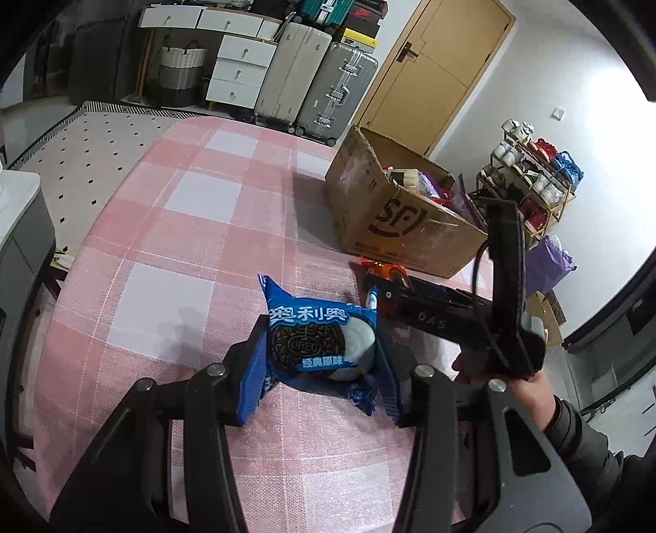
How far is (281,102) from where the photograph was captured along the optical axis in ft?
5.644

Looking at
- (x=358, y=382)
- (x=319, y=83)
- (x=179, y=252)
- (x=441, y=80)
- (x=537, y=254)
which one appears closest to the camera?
(x=358, y=382)

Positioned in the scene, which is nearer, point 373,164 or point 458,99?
point 373,164

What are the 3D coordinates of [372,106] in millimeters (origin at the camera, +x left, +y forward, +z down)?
(-560, 2321, -1625)

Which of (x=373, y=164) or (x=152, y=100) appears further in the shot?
(x=152, y=100)

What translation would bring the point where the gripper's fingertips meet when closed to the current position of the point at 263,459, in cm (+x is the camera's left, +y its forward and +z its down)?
(4.5, 1.9, 12.4)

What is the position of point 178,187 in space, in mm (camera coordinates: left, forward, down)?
(194, 298, -97)

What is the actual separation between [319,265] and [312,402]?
6.52 inches

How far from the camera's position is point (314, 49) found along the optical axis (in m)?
1.396

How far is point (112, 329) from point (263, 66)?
199.5 cm

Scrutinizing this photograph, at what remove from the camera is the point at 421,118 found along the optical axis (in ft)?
8.046

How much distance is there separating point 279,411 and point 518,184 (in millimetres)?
2354

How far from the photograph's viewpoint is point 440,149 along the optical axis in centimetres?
272.9

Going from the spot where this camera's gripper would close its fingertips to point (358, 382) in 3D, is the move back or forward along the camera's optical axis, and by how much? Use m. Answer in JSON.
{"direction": "back", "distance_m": 0.027}

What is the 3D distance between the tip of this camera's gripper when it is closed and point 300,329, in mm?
22

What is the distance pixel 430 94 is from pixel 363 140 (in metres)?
2.773

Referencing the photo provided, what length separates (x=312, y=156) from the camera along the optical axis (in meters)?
0.517

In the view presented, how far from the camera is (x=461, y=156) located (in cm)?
243.0

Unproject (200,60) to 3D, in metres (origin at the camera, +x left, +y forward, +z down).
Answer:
(0.936, 1.342, -1.540)

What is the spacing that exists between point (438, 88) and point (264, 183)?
113.81 inches

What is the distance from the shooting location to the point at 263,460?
0.487 ft

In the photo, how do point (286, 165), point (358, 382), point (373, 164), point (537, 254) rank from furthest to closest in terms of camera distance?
1. point (537, 254)
2. point (286, 165)
3. point (373, 164)
4. point (358, 382)

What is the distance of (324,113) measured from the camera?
1816mm

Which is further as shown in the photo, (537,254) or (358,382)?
(537,254)

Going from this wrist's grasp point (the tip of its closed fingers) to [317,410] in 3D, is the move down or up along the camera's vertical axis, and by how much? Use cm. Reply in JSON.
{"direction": "down", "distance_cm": 10.1}

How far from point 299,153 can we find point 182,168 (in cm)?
25.7

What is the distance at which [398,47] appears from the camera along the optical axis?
1784mm
